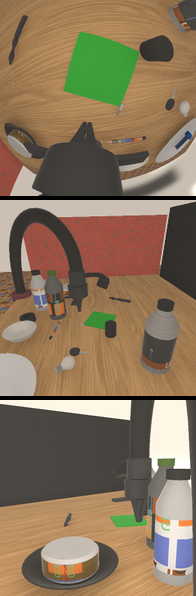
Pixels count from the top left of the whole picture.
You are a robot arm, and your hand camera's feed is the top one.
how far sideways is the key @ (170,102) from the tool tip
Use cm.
16.6 right
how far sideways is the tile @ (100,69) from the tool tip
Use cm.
1.9 right
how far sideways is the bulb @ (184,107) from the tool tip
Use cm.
20.4 right
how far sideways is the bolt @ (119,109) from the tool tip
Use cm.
5.0 right
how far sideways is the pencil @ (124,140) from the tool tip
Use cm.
7.1 right
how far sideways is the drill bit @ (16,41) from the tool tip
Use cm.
13.0 left
